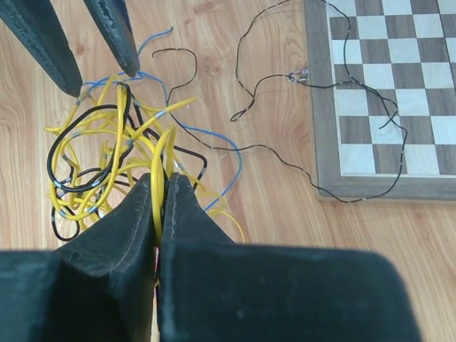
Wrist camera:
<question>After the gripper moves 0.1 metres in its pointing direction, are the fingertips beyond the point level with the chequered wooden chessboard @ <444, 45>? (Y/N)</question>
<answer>N</answer>
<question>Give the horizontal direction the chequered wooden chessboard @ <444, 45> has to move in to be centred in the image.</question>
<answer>left</answer>
